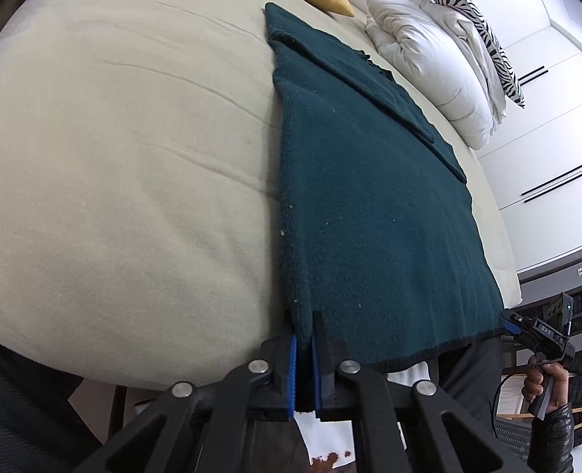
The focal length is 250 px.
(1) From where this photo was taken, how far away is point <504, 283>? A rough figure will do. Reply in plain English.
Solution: It's roughly 19 inches from the lens.
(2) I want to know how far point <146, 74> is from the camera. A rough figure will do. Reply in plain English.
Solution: Point <146, 74> sits about 4 inches away.
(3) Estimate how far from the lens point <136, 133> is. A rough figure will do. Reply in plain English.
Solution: Around 4 inches.
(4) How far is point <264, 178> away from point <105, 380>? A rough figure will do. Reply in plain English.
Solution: 5 inches
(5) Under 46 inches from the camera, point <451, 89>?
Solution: yep
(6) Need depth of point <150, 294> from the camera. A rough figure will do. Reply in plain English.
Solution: Its depth is about 3 inches.
